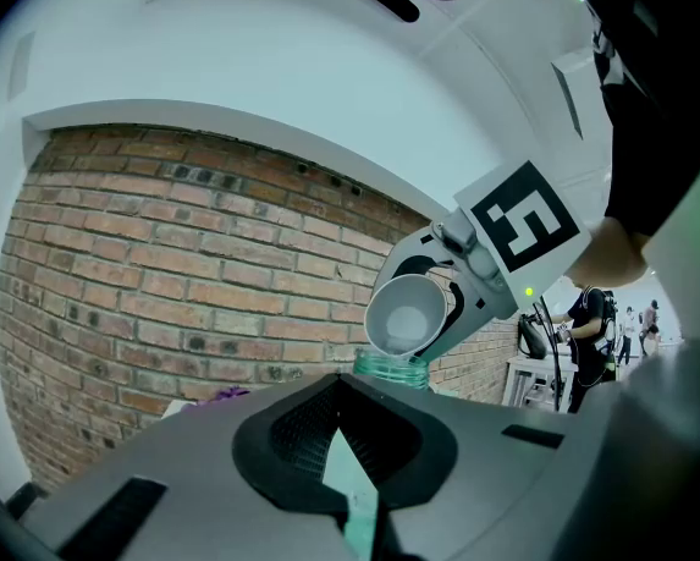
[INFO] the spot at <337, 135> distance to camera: 40.7 cm
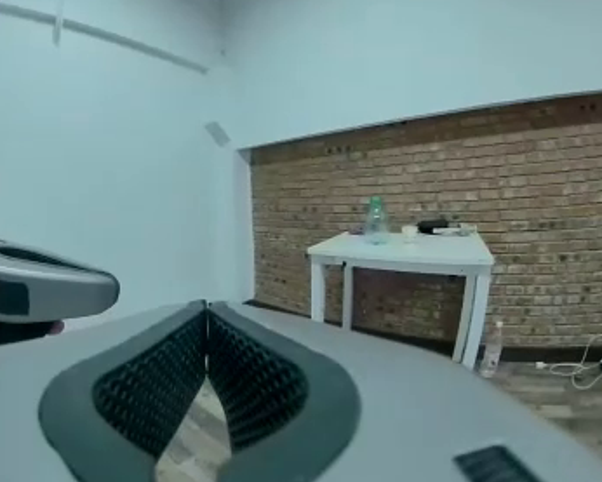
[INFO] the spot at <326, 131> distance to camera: 168.1 cm
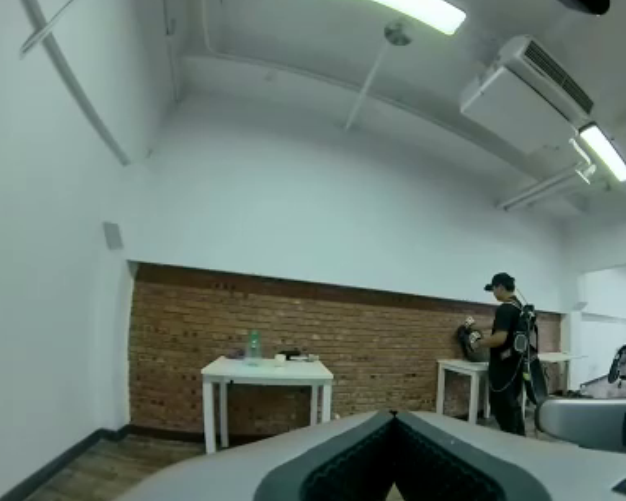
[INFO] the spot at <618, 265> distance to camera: 183.9 cm
